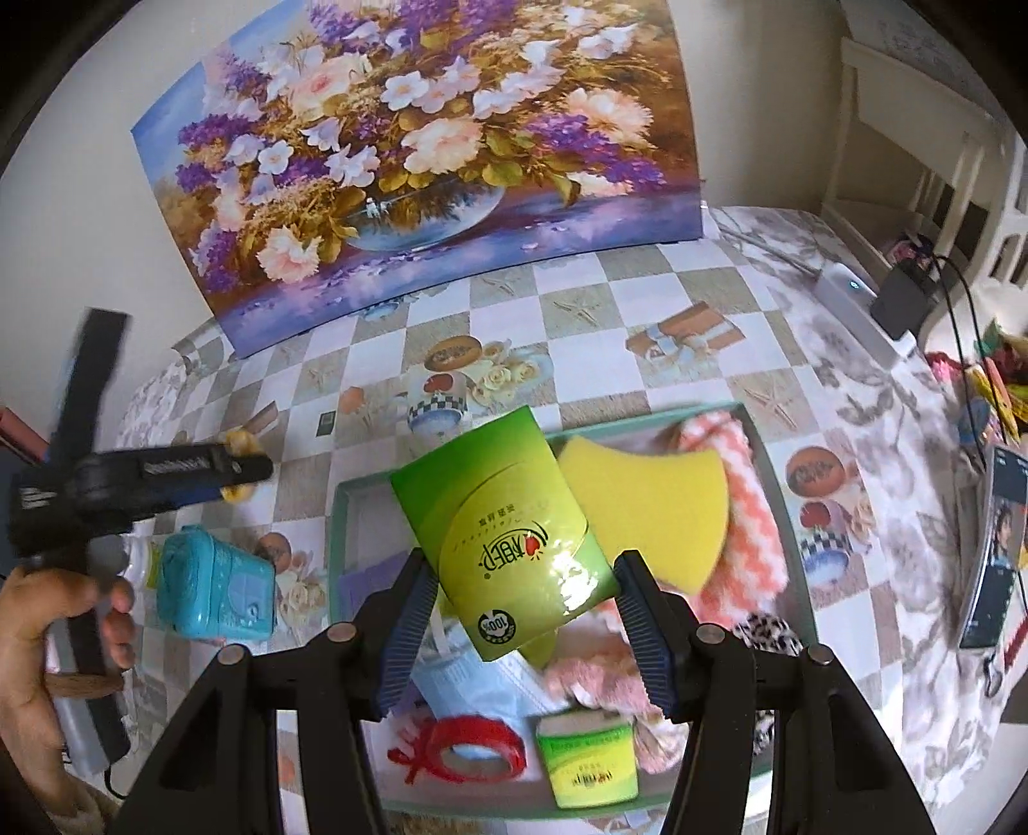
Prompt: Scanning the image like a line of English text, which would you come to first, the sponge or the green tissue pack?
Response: The green tissue pack

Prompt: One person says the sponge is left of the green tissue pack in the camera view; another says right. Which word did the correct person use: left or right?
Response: Right

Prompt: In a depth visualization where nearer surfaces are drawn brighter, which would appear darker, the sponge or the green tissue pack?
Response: The sponge

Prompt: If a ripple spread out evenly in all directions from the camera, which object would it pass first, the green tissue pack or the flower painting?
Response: The green tissue pack

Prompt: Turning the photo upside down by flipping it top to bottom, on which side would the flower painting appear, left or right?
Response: Left

